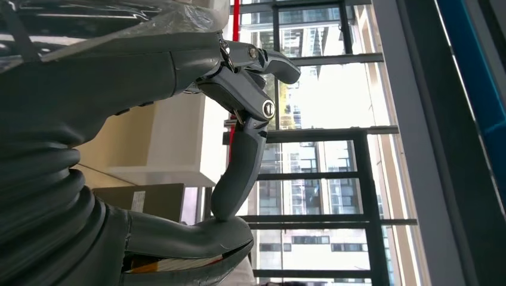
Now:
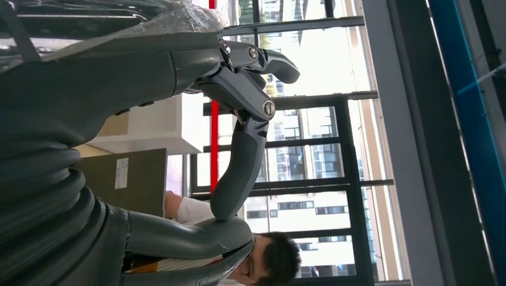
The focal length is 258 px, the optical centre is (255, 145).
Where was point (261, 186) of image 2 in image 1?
[275, 219]
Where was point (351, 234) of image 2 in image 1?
[371, 277]
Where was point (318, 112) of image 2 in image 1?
[336, 145]
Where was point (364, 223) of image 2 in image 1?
[385, 265]
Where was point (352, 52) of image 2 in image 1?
[371, 88]
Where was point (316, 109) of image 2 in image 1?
[333, 142]
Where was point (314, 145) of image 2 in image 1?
[331, 179]
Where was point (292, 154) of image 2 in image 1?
[308, 186]
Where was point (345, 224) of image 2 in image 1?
[364, 266]
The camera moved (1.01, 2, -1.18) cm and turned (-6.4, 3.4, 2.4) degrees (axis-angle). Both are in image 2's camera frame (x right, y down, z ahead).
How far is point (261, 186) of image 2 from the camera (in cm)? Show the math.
Match in image 1: (275, 219)
Lens distortion: small
With the camera's turn undone = (275, 219) rotated by (6.4, -3.4, -2.4) degrees = (262, 188)
Parallax in y = 188 − 186 = 2 px, too small to triangulate
Depth by eye ≈ 309.0 cm
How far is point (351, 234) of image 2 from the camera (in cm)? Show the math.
Match in image 1: (371, 277)
Lens distortion: small
With the camera's turn undone = (371, 277) rotated by (6.4, -3.4, -2.4) degrees = (353, 236)
Parallax in x = 353 − 351 = 2 px, too small to triangulate
Depth by eye ≈ 283.6 cm
